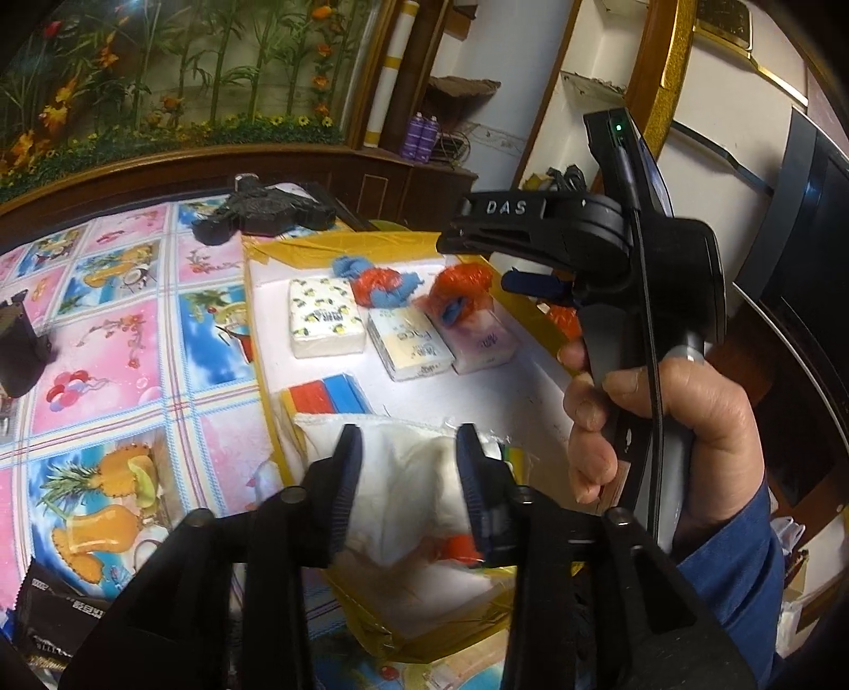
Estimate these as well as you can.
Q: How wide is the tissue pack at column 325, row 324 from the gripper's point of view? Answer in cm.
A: 5.1
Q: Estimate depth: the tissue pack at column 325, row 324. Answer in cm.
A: 22.6
